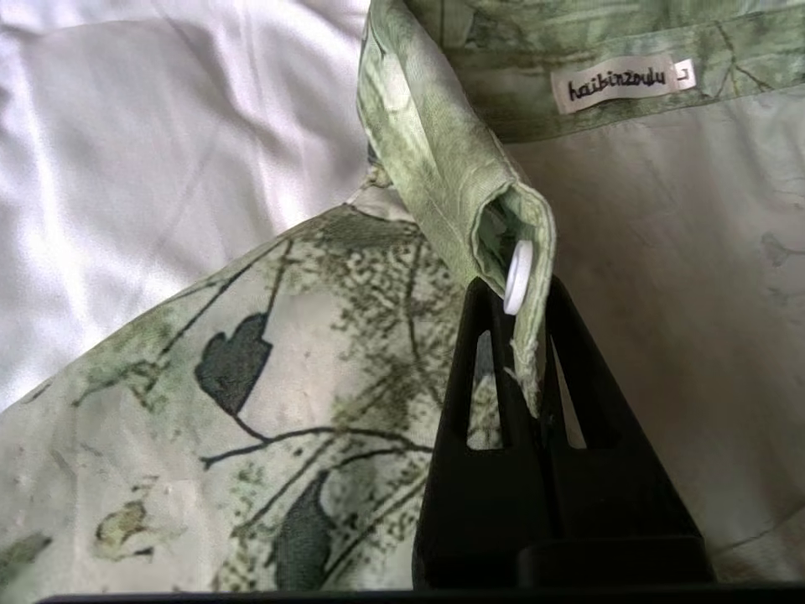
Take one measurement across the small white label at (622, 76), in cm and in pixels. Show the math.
Actual span ≈ 1.6 cm
Endpoints: (619, 57), (627, 98)
Span in pixels = √((627 - 619)² + (98 - 57)²) = 42 px
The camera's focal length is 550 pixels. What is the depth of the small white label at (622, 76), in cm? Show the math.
Distance = focal length × actual span / span in pixels = 550 × 1.6 / 42 = 21.0 cm
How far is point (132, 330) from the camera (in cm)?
13.4
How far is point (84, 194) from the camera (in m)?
0.159
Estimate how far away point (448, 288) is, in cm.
14.3
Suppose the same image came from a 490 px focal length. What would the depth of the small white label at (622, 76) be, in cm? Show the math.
Distance = focal length × actual span / span in pixels = 490 × 1.6 / 42 = 18.7 cm
